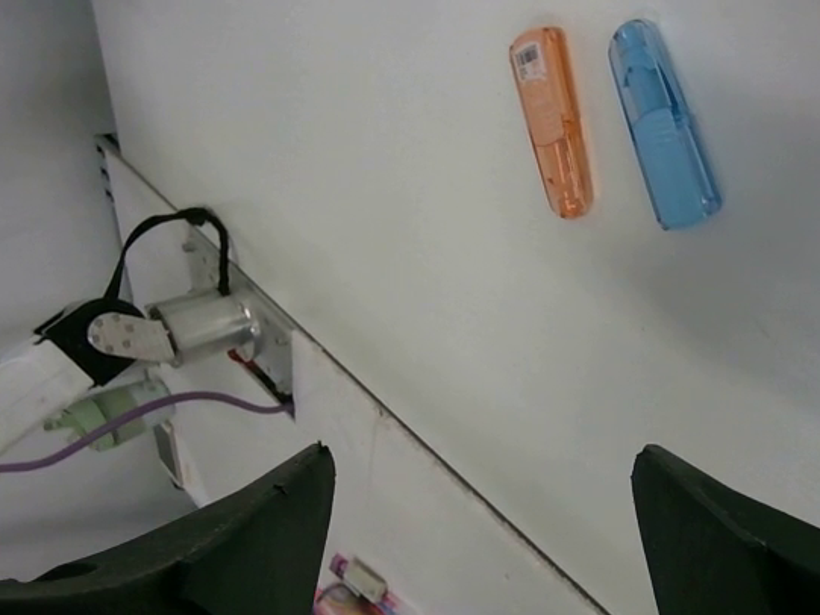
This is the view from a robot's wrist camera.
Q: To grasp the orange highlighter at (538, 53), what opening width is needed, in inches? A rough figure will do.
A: 1
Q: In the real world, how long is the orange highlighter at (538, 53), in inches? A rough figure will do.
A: 3
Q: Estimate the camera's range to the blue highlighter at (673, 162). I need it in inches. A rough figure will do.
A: 9
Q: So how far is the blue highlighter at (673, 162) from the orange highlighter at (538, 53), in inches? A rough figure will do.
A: 3
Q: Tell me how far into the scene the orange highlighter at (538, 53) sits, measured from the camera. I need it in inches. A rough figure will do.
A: 10
